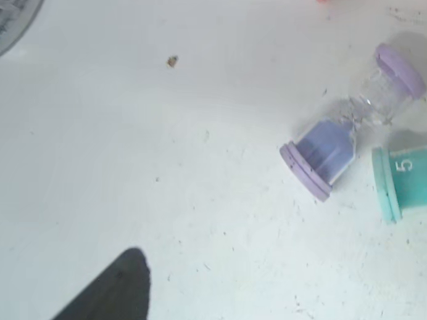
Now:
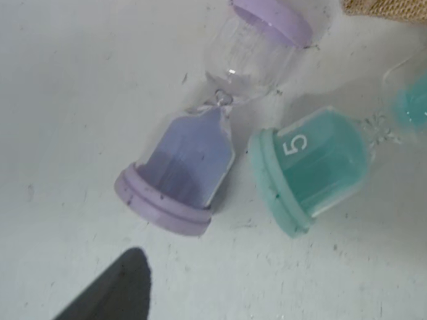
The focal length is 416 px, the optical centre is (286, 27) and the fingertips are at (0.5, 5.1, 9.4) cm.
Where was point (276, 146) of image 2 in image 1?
[391, 162]
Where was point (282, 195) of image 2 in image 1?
[390, 194]
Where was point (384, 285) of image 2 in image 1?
out of view
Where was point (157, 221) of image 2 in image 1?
[305, 183]
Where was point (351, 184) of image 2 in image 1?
out of view
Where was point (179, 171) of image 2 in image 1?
[319, 156]
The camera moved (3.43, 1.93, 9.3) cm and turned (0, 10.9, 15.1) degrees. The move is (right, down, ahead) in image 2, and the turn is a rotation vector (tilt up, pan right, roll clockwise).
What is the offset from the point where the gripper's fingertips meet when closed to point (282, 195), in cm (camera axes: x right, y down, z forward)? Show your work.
Same point in image 1: (390, 194)
Lens distortion: small, but non-square pixels can throw off triangulation
Depth ≈ 15.3 cm
Right of the camera ≈ -0.1 cm
Down from the camera ≈ 5.8 cm
Offset = (right, down, depth) - fingertips = (-0.1, 5.8, 15.3) - (0.5, 5.1, 9.4) = (-0.6, 0.7, 5.9) cm
Would closing now pinch that exact spot? no
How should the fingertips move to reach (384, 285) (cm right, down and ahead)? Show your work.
Same point in image 1: out of view, so can't triangulate
Depth ≈ 16.6 cm
Right of the camera ≈ 3.9 cm
Down from the camera ≈ 9.6 cm
Offset = (right, down, depth) - fingertips = (3.9, 9.6, 16.6) - (0.5, 5.1, 9.4) = (3.4, 4.5, 7.2) cm
Would closing now pinch that exact spot? no
